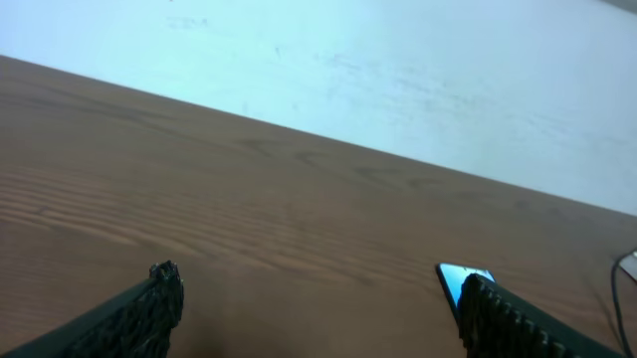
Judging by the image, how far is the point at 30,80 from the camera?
49.9 cm

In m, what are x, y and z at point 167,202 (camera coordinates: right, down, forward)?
(-0.172, 0.026, 0.362)

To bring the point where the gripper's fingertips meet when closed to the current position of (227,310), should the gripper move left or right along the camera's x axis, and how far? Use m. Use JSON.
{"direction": "left", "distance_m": 0.079}

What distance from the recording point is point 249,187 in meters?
0.429

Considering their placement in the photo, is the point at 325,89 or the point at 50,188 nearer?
the point at 50,188

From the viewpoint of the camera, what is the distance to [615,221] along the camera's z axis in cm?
70.5

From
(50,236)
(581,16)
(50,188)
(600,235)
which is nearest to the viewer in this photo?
(50,236)

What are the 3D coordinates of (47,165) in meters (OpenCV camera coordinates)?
(-0.305, -0.016, 0.356)

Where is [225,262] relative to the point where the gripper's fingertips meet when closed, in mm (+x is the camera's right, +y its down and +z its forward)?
(-93, 47, 221)

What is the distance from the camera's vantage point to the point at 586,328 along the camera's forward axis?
385mm

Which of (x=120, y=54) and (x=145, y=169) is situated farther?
(x=120, y=54)

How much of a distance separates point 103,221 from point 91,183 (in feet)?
0.215

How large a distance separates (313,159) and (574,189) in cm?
61.5

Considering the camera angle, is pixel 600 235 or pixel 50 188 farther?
pixel 600 235

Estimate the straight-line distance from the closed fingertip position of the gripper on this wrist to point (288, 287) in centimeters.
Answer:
23.1

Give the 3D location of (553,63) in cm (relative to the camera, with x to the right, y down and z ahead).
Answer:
(41.6, -20.8, 57.1)

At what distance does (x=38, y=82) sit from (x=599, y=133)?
1.021m

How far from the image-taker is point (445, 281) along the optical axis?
37.1 cm

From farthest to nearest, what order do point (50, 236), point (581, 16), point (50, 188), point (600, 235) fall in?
point (600, 235), point (581, 16), point (50, 188), point (50, 236)

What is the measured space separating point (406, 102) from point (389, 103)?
0.104ft

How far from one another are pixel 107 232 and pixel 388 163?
45.9 cm

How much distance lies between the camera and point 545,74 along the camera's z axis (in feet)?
1.906

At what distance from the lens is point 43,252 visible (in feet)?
0.888

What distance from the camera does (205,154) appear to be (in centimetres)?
46.3

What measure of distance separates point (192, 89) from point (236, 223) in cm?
32.2

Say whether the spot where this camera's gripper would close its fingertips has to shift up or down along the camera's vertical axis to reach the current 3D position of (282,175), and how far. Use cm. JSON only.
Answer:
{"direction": "up", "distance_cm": 4.0}

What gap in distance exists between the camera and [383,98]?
59.4 cm
